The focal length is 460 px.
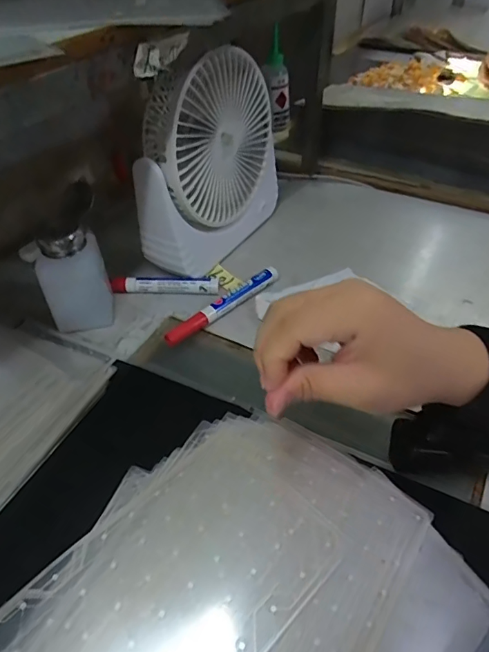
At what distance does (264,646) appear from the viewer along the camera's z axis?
22.3cm

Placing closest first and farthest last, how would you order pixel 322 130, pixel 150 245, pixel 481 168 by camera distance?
pixel 150 245, pixel 481 168, pixel 322 130

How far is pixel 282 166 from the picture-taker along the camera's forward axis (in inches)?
28.03

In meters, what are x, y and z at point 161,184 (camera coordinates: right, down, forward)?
(-0.076, -0.129, 0.421)

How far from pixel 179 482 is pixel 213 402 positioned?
0.10 m

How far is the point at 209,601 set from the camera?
23.6cm

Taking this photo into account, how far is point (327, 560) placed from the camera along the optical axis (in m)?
0.25

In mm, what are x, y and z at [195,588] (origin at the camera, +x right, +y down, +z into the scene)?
(-26, 138, 241)

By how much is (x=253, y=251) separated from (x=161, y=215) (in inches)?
5.36

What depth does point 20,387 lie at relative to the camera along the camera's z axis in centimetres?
37.0

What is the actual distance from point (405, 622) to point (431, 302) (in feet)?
1.03

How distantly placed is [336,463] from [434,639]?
0.10m

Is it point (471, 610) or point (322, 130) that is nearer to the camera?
point (471, 610)

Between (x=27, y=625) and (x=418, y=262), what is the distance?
47.4 cm

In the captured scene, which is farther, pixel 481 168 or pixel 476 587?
pixel 481 168

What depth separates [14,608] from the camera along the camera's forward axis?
0.24 m

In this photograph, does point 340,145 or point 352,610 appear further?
point 340,145

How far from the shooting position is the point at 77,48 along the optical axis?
259mm

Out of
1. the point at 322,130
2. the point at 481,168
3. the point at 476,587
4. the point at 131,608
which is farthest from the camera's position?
the point at 322,130

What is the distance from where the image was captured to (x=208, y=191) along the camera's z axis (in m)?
0.46

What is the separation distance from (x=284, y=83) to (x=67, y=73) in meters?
0.60

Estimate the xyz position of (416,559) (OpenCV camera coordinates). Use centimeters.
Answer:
(9.9, 13.4, 26.4)

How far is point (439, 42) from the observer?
48.07 inches
